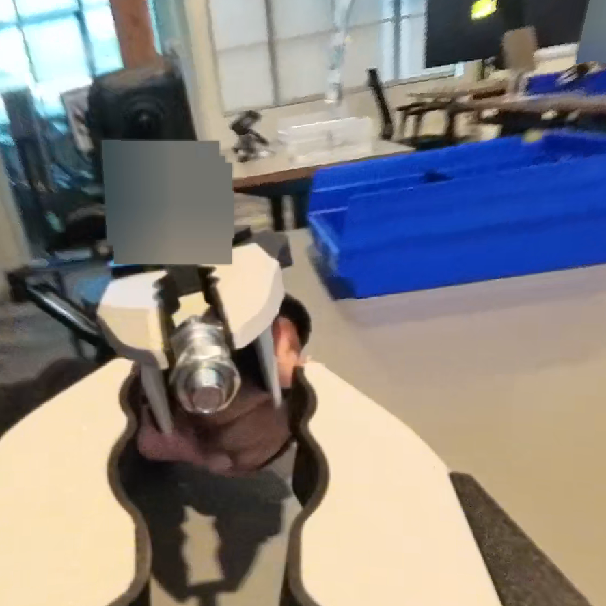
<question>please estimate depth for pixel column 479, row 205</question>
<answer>About 557 mm.</answer>
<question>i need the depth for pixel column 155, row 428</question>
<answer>About 263 mm.</answer>
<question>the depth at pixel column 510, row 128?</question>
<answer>About 4135 mm.</answer>
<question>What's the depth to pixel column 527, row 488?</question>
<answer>About 292 mm.</answer>
